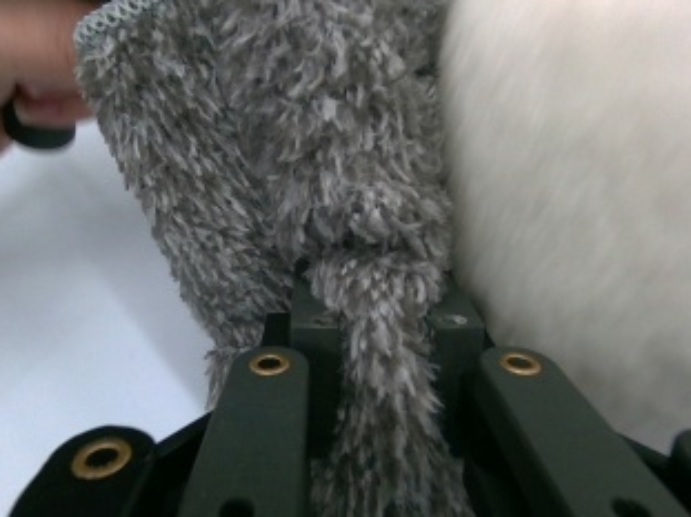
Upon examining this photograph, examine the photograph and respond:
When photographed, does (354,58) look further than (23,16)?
No

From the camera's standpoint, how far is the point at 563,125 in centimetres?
9.7

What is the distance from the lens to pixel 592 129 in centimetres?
9.5

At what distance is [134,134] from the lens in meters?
0.086

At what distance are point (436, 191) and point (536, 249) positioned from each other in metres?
0.032

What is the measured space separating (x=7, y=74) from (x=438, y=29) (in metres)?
0.112

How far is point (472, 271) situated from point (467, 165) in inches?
0.80

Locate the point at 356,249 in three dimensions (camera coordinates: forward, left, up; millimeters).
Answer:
(85, -2, 2)

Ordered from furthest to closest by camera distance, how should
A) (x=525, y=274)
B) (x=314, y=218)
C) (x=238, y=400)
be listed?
1. (x=525, y=274)
2. (x=314, y=218)
3. (x=238, y=400)

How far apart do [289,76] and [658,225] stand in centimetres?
7.2

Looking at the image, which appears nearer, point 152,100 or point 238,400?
point 238,400

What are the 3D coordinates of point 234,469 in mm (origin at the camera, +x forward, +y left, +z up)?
(52, 12, -23)

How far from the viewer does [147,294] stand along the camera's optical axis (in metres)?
0.210

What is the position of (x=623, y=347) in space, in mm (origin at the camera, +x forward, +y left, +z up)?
(100, -56, -18)

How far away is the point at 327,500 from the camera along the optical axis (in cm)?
7.8

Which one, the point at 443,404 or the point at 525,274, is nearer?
the point at 443,404

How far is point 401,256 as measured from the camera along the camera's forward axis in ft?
0.275

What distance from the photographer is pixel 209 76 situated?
8.8 cm

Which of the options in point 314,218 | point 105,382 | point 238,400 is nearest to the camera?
point 238,400

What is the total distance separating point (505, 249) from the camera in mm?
105

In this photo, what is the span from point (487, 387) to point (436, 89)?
5.4 cm

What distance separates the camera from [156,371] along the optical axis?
0.628 ft
